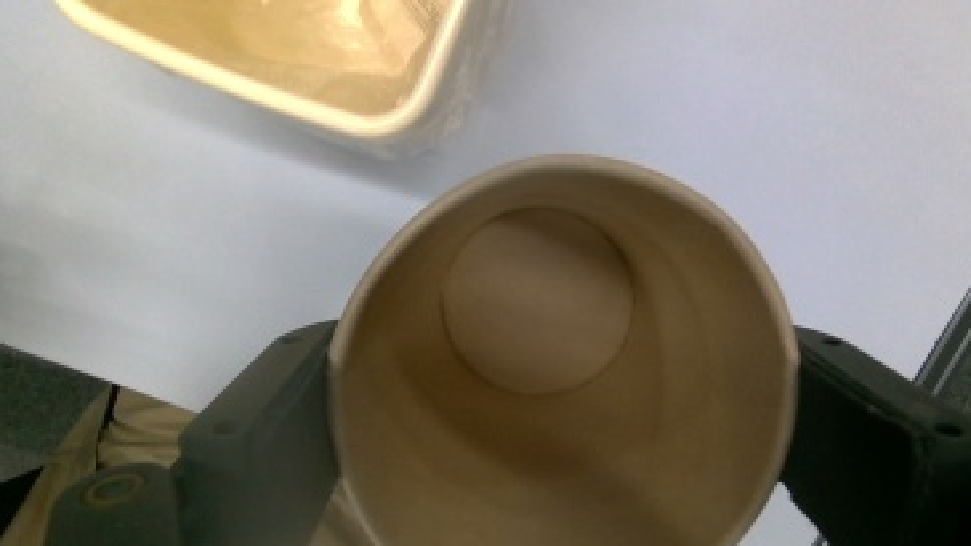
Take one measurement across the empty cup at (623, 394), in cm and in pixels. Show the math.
Real size ≈ 7.0 cm
Opposite edges: (331, 394), (794, 394)
Size in the image = 794 − 331 = 463 px
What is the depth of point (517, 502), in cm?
12.9
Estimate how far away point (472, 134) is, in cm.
36.6
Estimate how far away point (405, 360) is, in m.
0.134
